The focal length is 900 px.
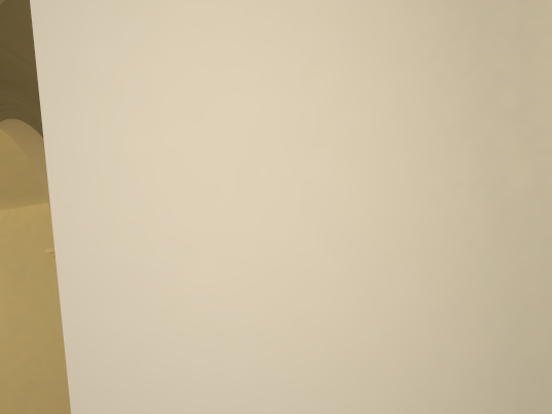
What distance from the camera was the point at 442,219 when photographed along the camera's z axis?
35.5 inches

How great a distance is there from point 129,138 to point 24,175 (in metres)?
17.7

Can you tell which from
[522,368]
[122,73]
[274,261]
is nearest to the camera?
[522,368]

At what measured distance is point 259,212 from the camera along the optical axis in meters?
0.94

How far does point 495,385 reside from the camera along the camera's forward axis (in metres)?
0.86

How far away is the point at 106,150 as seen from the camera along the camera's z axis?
3.26ft

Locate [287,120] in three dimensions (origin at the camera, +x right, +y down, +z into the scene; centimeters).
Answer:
(1, -9, 96)

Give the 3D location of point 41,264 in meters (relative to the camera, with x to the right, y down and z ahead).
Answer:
(-5.17, 1.28, 20.07)

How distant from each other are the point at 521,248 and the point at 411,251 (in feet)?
0.35

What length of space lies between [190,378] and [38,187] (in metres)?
18.7

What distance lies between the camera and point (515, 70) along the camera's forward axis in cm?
92

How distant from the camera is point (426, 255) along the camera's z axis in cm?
90

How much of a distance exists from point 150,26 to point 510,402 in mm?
546

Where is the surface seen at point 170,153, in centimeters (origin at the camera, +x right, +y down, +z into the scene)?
(-11, -5, 98)

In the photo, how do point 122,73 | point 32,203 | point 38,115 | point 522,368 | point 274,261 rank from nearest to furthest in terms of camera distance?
point 522,368
point 274,261
point 122,73
point 38,115
point 32,203

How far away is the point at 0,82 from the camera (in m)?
11.4

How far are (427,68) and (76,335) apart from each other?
0.46 meters

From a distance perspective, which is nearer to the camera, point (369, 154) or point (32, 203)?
point (369, 154)

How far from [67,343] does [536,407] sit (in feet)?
1.62

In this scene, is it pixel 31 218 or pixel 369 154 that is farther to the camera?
pixel 31 218

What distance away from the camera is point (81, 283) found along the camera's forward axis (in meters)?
0.97

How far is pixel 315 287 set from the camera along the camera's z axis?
92 cm

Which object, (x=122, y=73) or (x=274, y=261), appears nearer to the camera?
(x=274, y=261)
